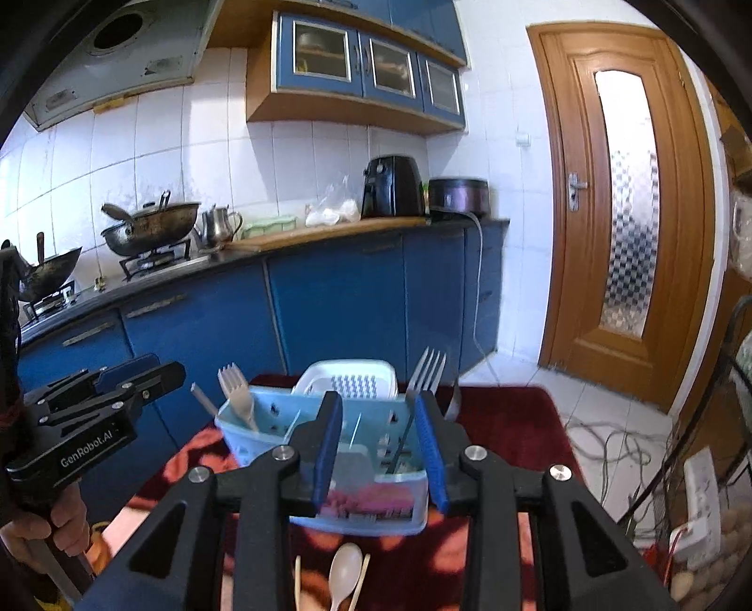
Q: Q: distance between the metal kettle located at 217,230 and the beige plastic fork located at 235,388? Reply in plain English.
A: Roughly 84.8 cm.
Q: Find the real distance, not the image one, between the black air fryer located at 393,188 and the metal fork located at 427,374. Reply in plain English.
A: ~101.5 cm
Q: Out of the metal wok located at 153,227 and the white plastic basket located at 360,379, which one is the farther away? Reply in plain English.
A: The metal wok.
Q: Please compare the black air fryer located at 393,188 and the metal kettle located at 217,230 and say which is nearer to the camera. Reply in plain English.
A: The metal kettle is closer.
